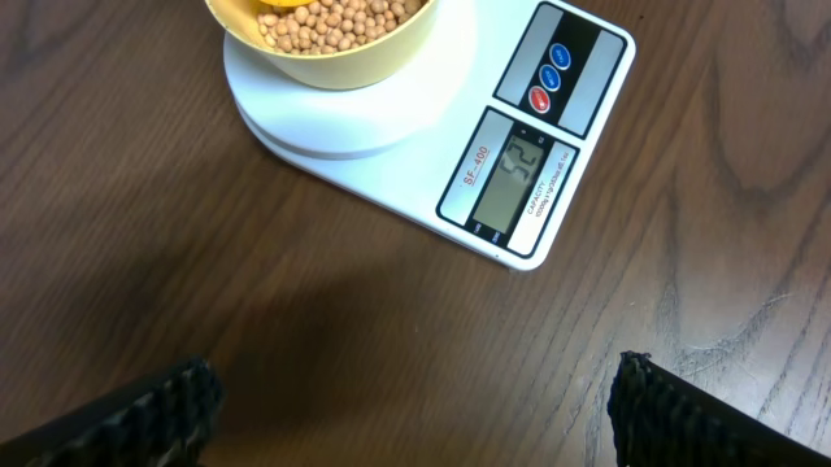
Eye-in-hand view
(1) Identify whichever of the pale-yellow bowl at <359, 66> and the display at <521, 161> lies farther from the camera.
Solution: the display
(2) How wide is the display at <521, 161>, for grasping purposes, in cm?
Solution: 2.0 cm
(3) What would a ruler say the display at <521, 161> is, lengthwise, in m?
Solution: 0.051 m
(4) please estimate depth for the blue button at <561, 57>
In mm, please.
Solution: 234 mm
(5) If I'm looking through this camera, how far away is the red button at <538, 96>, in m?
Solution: 0.230 m
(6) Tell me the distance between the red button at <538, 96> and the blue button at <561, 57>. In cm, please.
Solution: 2.7 cm
